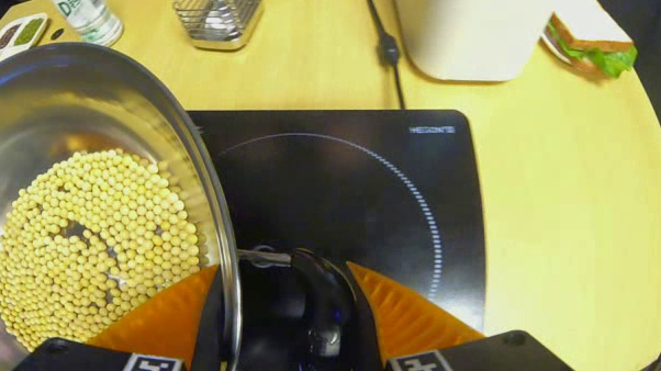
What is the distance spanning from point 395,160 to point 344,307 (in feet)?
0.529

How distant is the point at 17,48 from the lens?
1.254 feet

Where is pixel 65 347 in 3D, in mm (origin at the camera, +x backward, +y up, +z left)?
(-62, -53, 62)

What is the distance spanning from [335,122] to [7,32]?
2.291ft

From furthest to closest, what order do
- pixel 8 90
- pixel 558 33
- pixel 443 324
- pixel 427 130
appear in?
pixel 558 33, pixel 427 130, pixel 8 90, pixel 443 324

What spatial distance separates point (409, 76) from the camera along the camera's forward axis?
0.343m

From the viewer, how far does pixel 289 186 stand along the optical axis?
0.252 m

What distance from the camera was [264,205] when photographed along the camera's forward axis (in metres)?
0.248

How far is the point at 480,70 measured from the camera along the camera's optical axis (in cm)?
30.7

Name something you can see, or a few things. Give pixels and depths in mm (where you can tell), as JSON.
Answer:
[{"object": "black induction cooktop", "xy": [367, 184], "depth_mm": 250}, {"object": "wooden utensil", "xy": [219, 3], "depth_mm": 305}, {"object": "sandwich", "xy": [591, 36]}, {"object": "pot", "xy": [37, 119], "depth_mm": 167}]

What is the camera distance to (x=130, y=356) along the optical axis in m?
0.068

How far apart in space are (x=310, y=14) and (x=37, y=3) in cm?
64.6

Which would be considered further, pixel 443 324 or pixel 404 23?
pixel 404 23

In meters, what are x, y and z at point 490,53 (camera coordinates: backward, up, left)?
(-0.281, 0.128, -0.152)

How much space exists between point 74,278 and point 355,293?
0.169 m

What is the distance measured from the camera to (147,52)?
386mm

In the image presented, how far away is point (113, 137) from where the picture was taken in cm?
18.1
